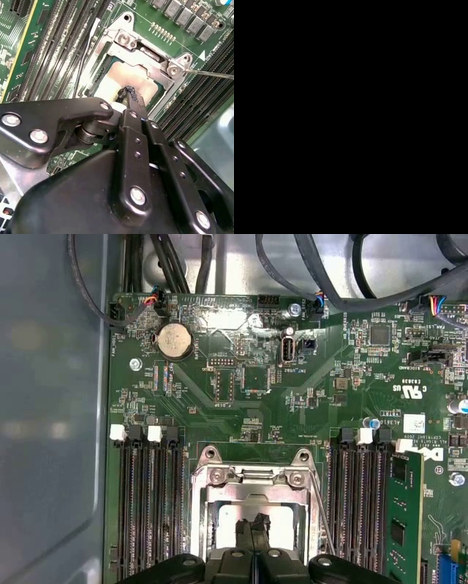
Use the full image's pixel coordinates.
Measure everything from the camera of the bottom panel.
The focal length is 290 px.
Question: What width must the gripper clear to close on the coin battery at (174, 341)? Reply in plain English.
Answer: I'd estimate 0.023 m.

